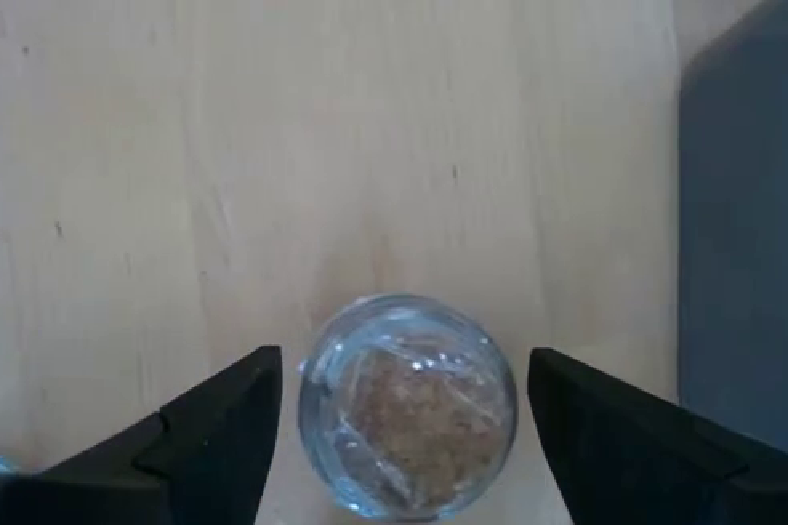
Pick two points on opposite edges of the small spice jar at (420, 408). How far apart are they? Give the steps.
Physical span ≈ 4.0 cm
Endpoints: (300, 408), (516, 408)
Apparent span = 516 - 300 = 216 px
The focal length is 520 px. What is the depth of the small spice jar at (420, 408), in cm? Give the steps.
Depth = focal length * physical span / apparent span = 520 * 4.0 / 216 = 9.6 cm
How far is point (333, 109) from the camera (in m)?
0.138
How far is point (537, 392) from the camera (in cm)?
10.2
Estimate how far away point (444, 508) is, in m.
0.089
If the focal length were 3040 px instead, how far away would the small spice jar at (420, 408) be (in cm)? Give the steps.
Depth = focal length * physical span / apparent span = 3040 * 4.0 / 216 = 56.3 cm
